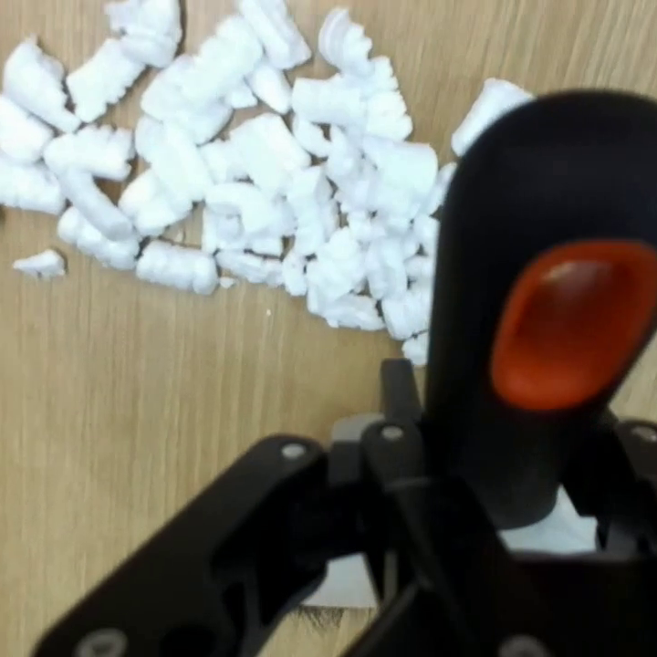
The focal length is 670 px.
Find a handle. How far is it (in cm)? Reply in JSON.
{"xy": [581, 211], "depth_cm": 7.9}
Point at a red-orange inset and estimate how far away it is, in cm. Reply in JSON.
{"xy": [581, 307], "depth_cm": 8.9}
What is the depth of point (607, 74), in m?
0.239
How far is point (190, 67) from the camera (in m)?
0.232
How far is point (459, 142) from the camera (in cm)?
24.4
